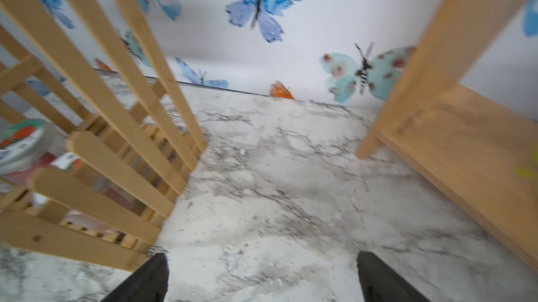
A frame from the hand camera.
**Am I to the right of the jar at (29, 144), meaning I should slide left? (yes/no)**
Yes

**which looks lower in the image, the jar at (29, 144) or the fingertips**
The fingertips are lower in the image.

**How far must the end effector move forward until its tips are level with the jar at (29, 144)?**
Close to 17.2 cm.

